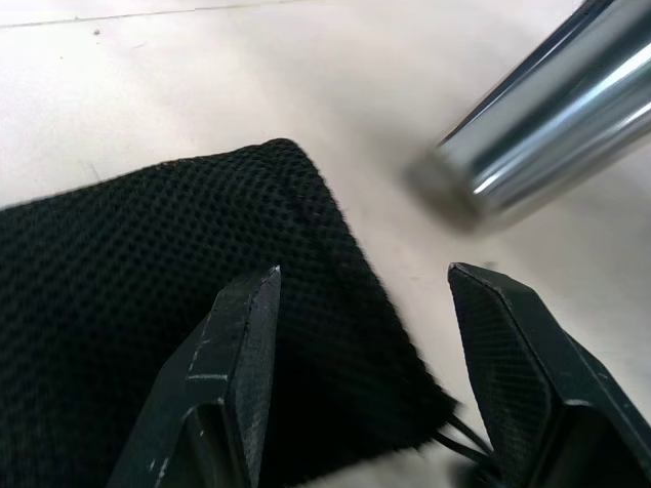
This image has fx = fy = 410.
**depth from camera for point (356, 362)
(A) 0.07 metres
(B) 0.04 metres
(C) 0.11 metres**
(C) 0.11 metres

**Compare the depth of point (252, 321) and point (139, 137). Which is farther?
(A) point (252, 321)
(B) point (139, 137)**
(B) point (139, 137)

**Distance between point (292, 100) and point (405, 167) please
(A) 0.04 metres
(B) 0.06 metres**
(B) 0.06 metres

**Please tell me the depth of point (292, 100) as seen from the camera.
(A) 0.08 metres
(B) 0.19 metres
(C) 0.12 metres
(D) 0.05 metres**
(B) 0.19 metres

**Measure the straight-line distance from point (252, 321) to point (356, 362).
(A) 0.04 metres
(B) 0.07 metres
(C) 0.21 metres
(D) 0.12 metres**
(A) 0.04 metres

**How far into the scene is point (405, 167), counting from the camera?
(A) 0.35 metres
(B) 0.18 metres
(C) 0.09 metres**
(B) 0.18 metres

